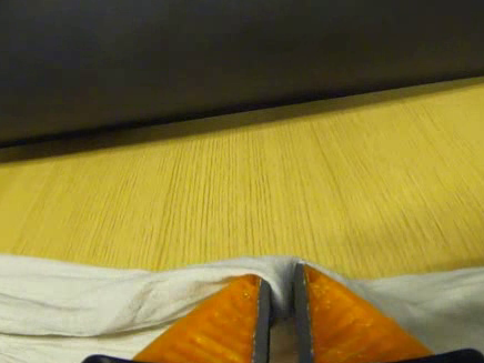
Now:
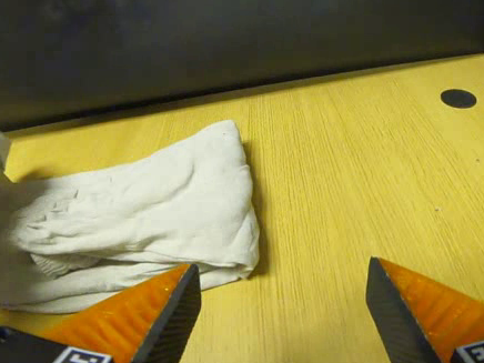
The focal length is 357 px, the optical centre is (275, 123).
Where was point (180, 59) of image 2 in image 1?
[51, 84]
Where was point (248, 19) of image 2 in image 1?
[163, 3]
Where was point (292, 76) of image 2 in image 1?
[254, 112]
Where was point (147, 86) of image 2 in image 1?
[11, 129]
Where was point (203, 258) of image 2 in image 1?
out of view
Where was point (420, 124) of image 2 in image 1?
out of view
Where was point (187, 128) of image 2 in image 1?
[64, 209]
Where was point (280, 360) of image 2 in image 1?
out of view
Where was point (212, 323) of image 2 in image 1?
out of view
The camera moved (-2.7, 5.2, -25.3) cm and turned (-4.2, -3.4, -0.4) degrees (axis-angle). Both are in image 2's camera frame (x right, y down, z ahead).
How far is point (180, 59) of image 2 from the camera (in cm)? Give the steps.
Same point in image 1: (51, 84)
Lens distortion: too large to triangulate
Depth ≈ 51.0 cm
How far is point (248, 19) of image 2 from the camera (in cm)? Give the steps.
Same point in image 1: (163, 3)
Lens distortion: too large to triangulate
Depth ≈ 48.4 cm
